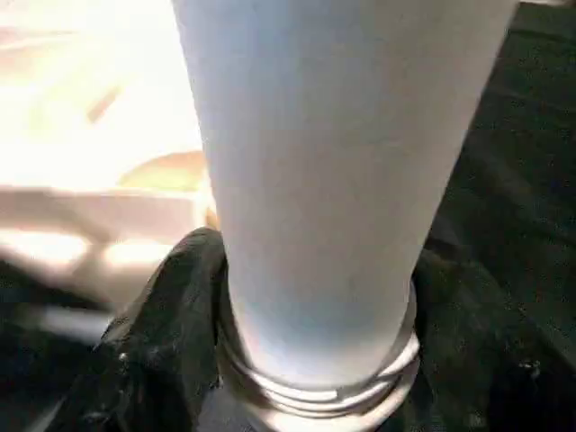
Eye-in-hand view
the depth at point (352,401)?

roughly 86 millimeters

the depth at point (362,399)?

roughly 86 millimeters

